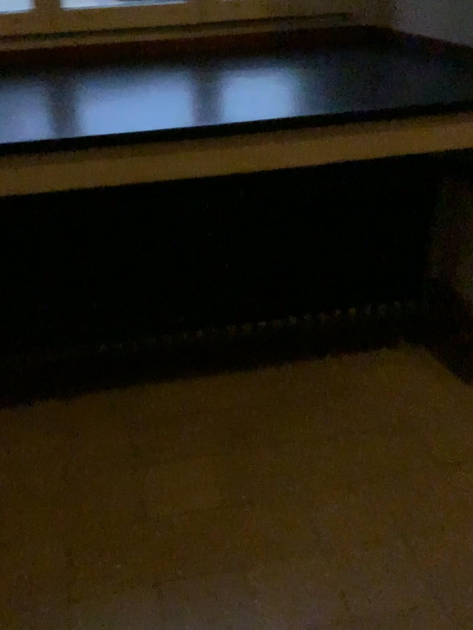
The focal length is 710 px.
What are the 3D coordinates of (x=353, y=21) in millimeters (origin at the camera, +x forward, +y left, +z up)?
(2630, -438, 1096)

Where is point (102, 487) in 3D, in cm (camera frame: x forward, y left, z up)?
(192, 36, -47)

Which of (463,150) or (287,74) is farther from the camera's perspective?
(287,74)

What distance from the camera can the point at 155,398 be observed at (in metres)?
2.27

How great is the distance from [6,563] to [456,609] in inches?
41.0

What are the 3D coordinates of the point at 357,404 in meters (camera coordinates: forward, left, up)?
(2.21, -0.37, -0.28)

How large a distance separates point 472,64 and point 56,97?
134cm

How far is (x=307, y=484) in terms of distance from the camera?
1910 millimetres

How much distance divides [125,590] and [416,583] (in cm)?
66

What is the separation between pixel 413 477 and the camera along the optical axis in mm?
1921

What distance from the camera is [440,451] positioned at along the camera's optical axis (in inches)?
79.3

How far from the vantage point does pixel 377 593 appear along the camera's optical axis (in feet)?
5.26

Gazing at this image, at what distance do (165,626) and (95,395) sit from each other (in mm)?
910

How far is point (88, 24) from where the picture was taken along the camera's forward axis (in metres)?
2.45

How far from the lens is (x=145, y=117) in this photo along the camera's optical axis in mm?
2037

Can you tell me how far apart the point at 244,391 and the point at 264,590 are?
0.77 metres

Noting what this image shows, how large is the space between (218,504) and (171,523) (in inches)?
5.3

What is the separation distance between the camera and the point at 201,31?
255 cm

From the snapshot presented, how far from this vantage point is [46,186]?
172 cm
